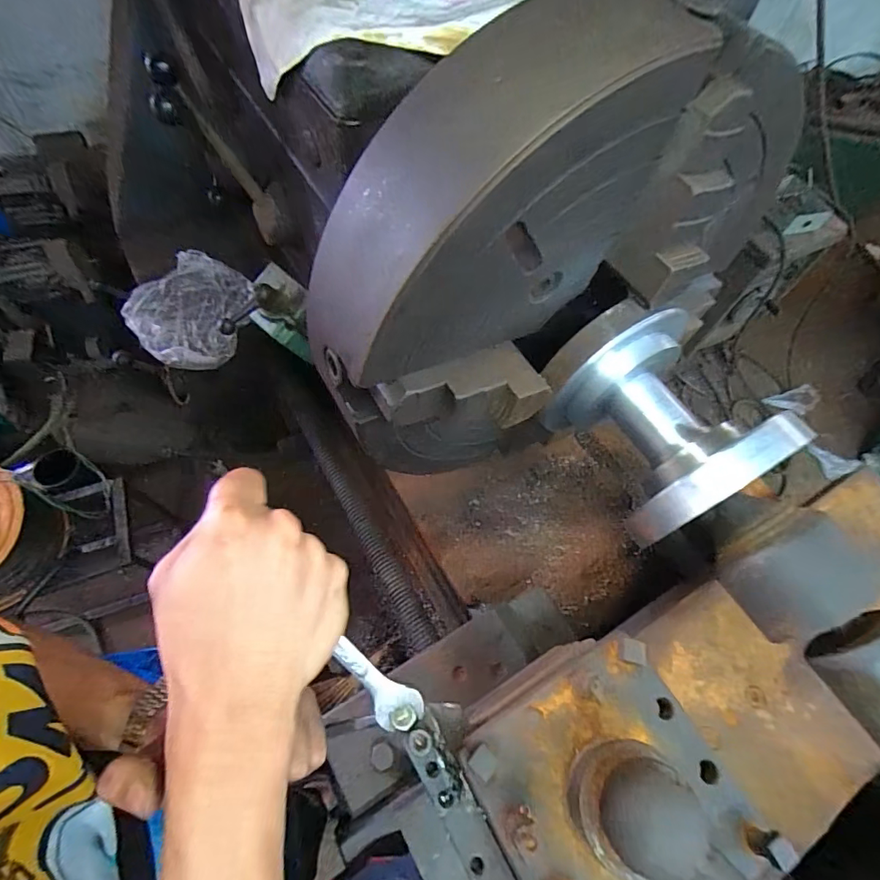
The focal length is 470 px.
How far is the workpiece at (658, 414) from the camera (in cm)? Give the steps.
Endpoints: (593, 321), (730, 499)
Physical size ≈ 20.2 cm
Size in pixels = √((730 - 593)² + (499 - 321)²) = 225 px
Depth = focal length · physical size / size in pixels = 470 · 20.2 / 225 = 42.2 cm
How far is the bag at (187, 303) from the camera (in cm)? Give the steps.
Endpoints: (133, 289), (234, 356)
Physical size ≈ 20.8 cm
Size in pixels = √((234 - 133)² + (356 - 289)²) = 121 px
Depth = focal length · physical size / size in pixels = 470 · 20.8 / 121 = 80.8 cm
